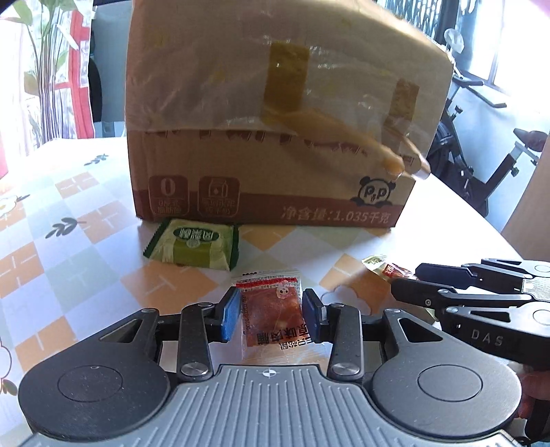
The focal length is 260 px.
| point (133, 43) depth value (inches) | 5.0 |
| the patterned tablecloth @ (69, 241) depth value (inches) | 7.4 |
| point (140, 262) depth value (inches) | 7.5 |
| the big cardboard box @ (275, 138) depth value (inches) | 7.6 |
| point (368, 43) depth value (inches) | 5.8 |
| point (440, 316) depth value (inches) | 5.3 |
